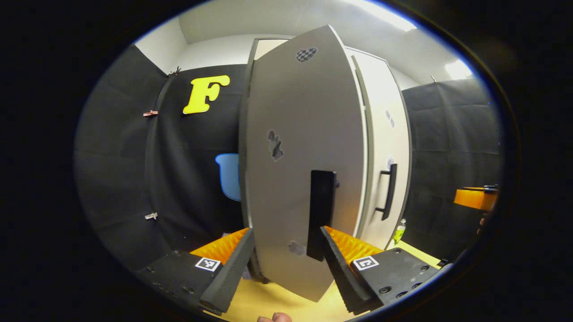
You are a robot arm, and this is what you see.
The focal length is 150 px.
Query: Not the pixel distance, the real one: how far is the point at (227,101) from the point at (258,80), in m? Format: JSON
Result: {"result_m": 0.578}
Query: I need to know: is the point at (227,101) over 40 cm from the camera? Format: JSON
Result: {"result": true}
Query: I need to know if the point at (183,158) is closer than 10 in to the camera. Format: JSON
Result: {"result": false}
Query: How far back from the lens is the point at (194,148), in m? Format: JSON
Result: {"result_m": 0.731}
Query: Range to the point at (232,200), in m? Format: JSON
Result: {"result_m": 0.826}
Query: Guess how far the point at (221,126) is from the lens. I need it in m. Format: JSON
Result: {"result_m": 0.786}
